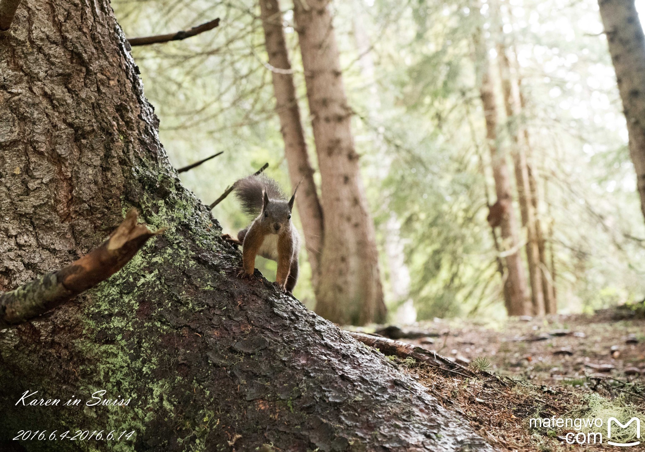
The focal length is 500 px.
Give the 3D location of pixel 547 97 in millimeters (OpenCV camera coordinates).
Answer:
(3959, -2261, 8859)

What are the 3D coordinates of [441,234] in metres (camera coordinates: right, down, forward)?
(2.10, 0.16, 8.89)

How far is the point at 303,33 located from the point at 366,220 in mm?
2630

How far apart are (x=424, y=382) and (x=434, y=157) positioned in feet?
18.2

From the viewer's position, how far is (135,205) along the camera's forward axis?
212cm

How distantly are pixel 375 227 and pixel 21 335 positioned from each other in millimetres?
9065

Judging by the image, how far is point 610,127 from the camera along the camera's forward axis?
9.44 meters

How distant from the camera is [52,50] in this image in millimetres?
2080

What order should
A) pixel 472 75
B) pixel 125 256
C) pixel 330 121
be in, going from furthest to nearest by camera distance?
1. pixel 472 75
2. pixel 330 121
3. pixel 125 256

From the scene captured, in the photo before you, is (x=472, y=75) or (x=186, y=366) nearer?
(x=186, y=366)

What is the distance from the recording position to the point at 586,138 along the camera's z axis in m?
8.62

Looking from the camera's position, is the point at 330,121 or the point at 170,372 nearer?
the point at 170,372

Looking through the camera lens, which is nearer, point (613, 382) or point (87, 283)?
point (87, 283)

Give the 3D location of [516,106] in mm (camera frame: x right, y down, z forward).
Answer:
(3336, -2048, 8641)

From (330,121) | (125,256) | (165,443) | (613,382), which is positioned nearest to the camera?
(125,256)

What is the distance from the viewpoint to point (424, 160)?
23.4 feet

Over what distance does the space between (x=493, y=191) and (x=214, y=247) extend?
8.52 meters

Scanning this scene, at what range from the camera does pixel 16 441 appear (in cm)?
201

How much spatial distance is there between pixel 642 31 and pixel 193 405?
510cm

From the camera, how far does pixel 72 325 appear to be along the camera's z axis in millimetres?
1908

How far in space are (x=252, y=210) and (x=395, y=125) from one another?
501 cm

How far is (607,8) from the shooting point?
4758 millimetres

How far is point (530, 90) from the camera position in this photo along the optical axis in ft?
27.6
